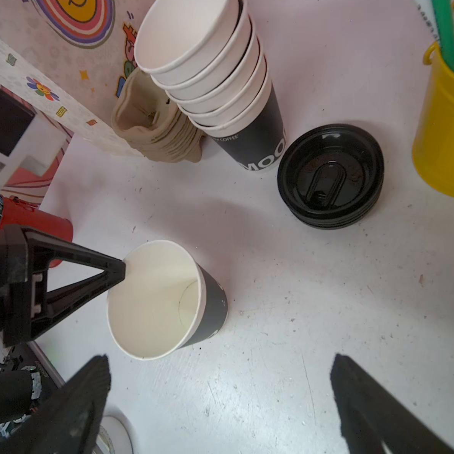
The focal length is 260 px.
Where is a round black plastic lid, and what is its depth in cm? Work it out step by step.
Location: (332, 165)
Edge pixels: (330, 124), (330, 228)
Span in the image = 228 - 124 = 104 px
True span ≈ 9.7 cm
Depth = focal length × true span / span in the image = 260 × 9.7 / 104 = 24.2 cm
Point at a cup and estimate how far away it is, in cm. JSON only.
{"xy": [167, 31], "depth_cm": 20.6}
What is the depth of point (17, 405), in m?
0.374
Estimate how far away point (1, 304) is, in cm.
15.9
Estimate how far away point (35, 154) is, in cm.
16.1
